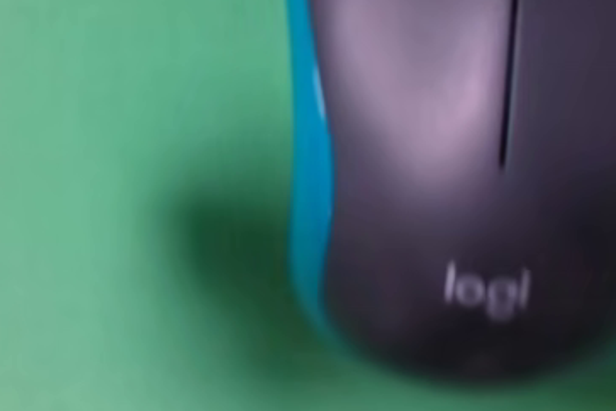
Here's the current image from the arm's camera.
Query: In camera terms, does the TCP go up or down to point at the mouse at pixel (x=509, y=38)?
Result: up
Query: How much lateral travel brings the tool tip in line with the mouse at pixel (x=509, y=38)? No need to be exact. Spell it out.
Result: two centimetres to the right
